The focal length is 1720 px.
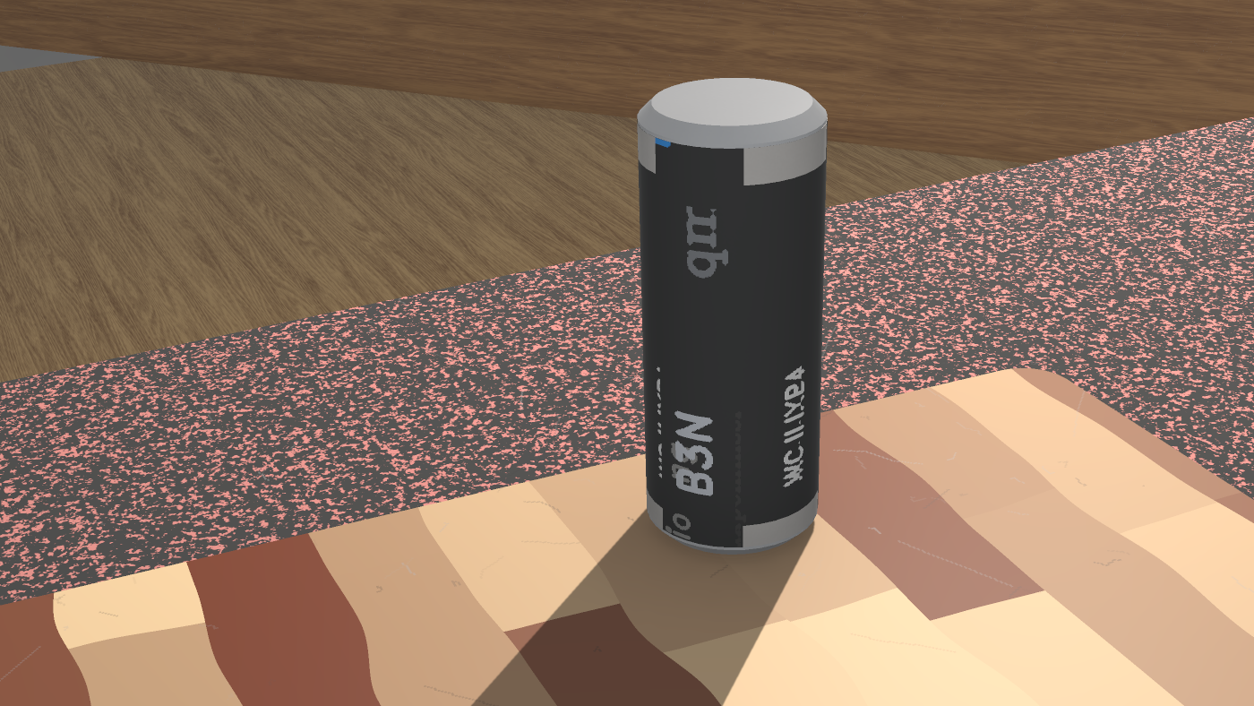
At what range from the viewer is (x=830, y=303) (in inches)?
27.15

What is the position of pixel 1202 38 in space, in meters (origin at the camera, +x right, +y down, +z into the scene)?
(1.130, -0.617, 3.385)

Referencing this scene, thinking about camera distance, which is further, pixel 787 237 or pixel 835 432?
pixel 835 432

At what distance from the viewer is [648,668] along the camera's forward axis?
0.466m

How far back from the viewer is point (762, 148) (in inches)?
18.07

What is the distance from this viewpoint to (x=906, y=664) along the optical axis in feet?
1.525

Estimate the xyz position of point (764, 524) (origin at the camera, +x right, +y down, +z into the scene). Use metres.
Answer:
(0.041, 0.051, 0.509)

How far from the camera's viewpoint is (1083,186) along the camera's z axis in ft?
2.633

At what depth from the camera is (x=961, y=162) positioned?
3654 millimetres

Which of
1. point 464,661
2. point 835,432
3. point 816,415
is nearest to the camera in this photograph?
point 464,661

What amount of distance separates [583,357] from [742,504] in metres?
0.160

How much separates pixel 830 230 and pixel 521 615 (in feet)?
1.058

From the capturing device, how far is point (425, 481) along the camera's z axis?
0.568 meters

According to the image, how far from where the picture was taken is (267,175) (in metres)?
3.699

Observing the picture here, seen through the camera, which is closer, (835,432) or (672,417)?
(672,417)

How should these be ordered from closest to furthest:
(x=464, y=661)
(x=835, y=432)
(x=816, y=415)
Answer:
(x=464, y=661), (x=816, y=415), (x=835, y=432)

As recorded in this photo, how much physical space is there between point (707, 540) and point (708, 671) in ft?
0.185

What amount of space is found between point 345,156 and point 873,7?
3.906 feet

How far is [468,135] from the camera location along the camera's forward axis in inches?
153.83

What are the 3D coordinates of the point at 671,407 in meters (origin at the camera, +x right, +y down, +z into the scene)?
(0.013, 0.016, 0.500)

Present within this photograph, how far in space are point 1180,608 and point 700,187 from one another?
0.180 m

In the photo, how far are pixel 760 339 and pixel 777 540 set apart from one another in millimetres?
68

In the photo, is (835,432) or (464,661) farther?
(835,432)
